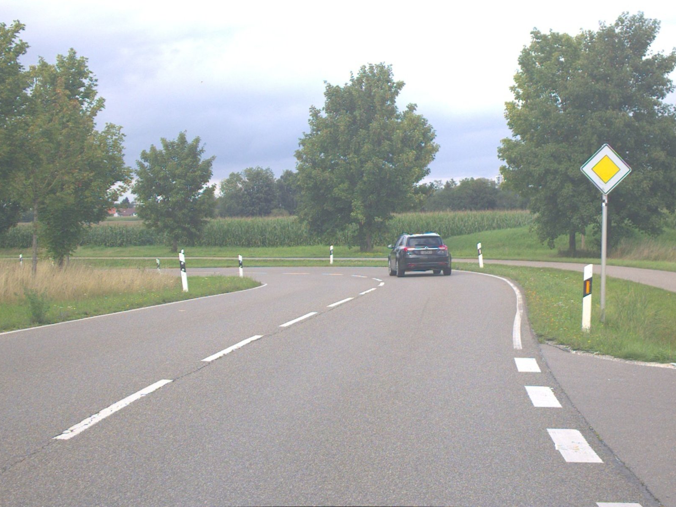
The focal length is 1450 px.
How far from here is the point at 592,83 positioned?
6695cm

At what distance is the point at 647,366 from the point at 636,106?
51.6 metres

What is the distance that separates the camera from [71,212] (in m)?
48.3

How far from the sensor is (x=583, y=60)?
69180 mm

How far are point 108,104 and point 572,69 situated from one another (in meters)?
28.4

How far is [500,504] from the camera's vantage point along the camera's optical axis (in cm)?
808

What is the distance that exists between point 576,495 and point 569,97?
6275cm

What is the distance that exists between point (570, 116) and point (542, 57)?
4717 millimetres

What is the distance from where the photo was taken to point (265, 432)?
35.2ft

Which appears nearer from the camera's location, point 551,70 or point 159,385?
point 159,385

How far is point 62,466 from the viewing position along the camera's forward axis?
8986 mm

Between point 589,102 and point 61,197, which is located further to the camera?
point 589,102

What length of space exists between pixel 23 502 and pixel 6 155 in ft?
85.3

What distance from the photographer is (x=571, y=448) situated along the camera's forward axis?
10.2 meters

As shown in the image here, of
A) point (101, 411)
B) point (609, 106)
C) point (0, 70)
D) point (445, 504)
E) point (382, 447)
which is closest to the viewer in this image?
point (445, 504)

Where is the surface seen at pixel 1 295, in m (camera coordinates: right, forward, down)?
(-6.77, 29.07, 0.84)

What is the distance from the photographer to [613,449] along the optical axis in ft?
33.5

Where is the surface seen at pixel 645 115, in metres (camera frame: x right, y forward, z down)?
(13.75, 64.65, -6.12)

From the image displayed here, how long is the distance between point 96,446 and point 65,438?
9.8 inches

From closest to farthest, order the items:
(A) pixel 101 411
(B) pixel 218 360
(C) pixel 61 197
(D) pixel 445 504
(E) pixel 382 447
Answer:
(D) pixel 445 504 < (E) pixel 382 447 < (A) pixel 101 411 < (B) pixel 218 360 < (C) pixel 61 197

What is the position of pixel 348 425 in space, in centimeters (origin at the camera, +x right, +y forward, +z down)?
(8, 1102, 130)

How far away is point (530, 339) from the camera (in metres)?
19.6
